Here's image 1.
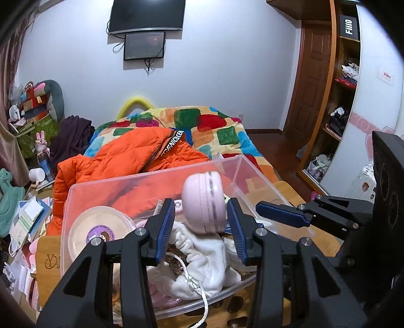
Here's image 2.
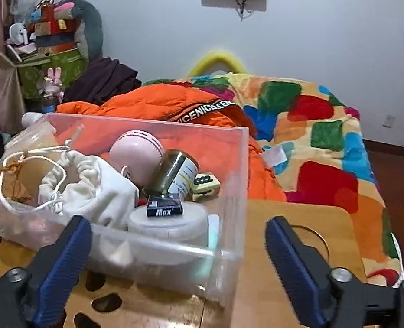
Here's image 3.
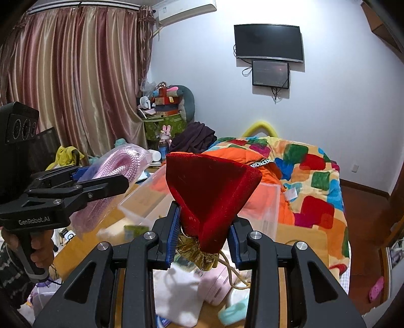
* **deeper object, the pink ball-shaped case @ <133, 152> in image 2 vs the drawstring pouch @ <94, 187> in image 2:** the pink ball-shaped case
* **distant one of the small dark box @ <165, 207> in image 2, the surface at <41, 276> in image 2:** the small dark box @ <165, 207> in image 2
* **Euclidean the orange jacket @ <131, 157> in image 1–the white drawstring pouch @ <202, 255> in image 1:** 237 millimetres
